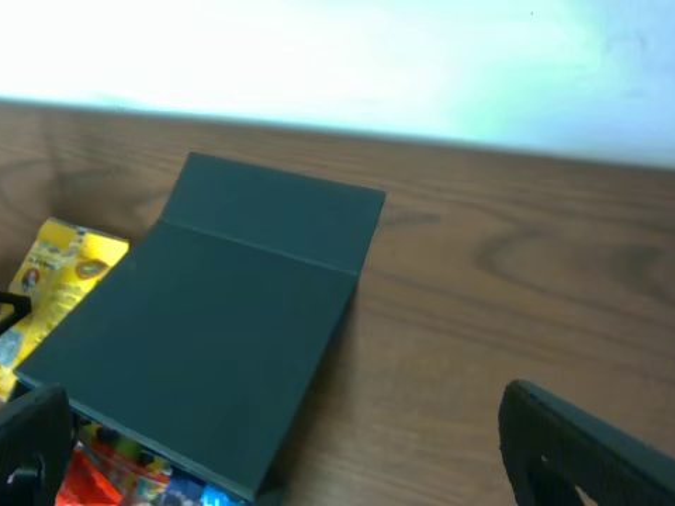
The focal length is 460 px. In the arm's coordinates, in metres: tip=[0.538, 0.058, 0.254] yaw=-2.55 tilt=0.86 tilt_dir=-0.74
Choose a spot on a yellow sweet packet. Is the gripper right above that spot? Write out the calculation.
Yellow sweet packet: pixel (75, 253)
Spot straight below the gripper: (377, 437)
Error right in the picture: about -0.266 m
Error up in the picture: about 0.160 m
Picture right, in the arm's axes = (cos(yaw), sin(yaw)) = (cos(-2.55), sin(-2.55)) = (-0.830, -0.558)
Picture up, in the arm's axes = (-sin(yaw), cos(yaw)) = (0.558, -0.830)
Move = error right * picture right + error up * picture up = -0.266 * (-0.830, -0.558) + 0.160 * (0.558, -0.830) = (0.310, 0.016) m
New position = tip + move = (0.538, 0.058) + (0.310, 0.016) = (0.848, 0.074) m
Distance to move = sqrt(0.310^2 + 0.016^2) = 0.310 m
Lined up (within 0.02 m)? 0.310 >= 0.02, so no
